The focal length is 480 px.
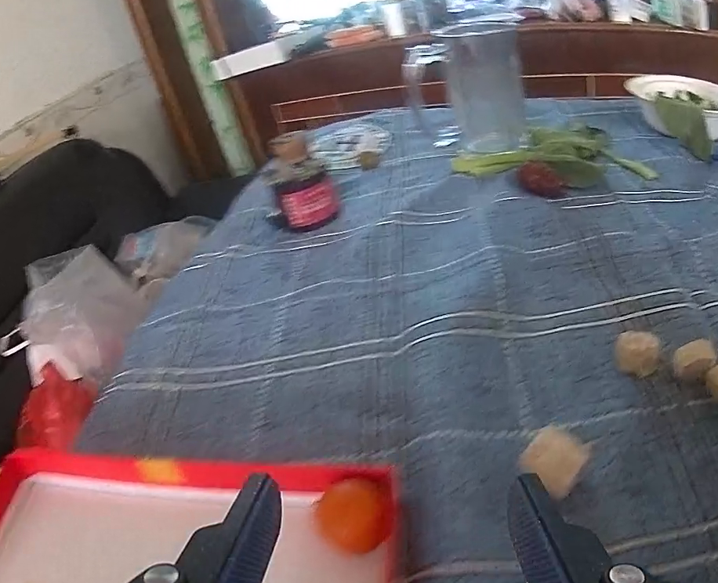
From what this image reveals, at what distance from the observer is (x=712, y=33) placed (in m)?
0.68

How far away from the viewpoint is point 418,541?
18.4 centimetres

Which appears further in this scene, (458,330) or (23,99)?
(23,99)

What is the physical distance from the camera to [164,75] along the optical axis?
1.27m

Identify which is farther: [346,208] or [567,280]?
[346,208]

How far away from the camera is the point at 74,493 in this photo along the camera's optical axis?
24.3 centimetres

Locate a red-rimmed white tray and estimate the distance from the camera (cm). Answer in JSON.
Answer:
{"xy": [8, 517], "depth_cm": 22.8}

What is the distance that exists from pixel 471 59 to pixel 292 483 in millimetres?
402

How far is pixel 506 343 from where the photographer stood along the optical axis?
0.27 meters

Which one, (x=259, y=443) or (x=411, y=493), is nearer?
(x=411, y=493)

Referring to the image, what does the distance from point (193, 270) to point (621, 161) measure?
0.43 meters

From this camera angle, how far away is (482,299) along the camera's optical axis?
30.6 cm

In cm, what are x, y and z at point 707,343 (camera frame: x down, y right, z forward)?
(2.2, 18.4, 20.8)

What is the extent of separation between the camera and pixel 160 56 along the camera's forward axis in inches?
48.92

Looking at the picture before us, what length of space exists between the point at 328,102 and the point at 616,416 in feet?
3.52

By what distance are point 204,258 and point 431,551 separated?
35.1 centimetres

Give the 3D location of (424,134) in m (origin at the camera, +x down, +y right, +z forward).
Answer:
(-0.199, 0.079, 0.582)

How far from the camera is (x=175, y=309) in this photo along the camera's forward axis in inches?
15.35
